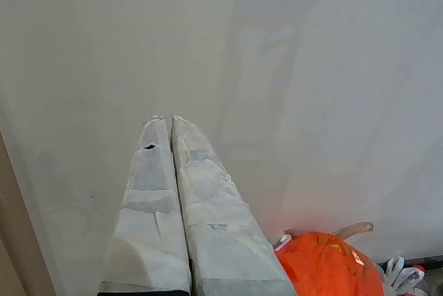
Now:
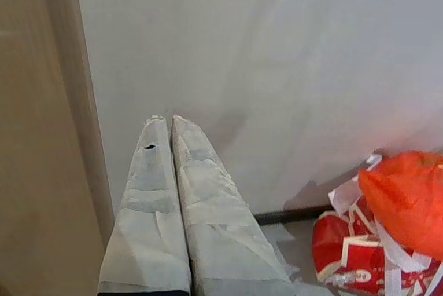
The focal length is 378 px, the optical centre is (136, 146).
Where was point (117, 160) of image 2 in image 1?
[58, 238]
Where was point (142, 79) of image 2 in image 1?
[67, 175]
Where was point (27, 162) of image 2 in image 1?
out of view
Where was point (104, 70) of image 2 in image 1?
[36, 169]
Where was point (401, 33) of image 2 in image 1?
[266, 141]
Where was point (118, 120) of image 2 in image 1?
[53, 206]
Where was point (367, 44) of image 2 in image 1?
[242, 149]
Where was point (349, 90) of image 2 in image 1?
[240, 182]
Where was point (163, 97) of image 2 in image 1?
[86, 188]
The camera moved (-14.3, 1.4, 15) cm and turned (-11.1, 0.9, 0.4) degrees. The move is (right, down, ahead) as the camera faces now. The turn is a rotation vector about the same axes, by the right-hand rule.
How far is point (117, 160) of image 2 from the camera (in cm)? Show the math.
Match in image 1: (58, 238)
Lens distortion: small
With the camera's turn undone = (58, 238) rotated by (11.1, -0.9, -0.4) degrees = (54, 164)
Parallax in x = 54 - 117 = -63 px
Pixels from centre = 54 - 136 = -82 px
Depth = (focal length · move right - pixels from centre · move ahead) / parallax = (378 · (-14.3) - (-82) · 15) / (-63) = (-5405.4 - (-1230)) / (-63) = -4175.4 / (-63) = 66.3 cm
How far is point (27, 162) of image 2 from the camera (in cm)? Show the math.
Match in image 1: out of view, so can't triangulate
Depth ≈ 37.1 cm
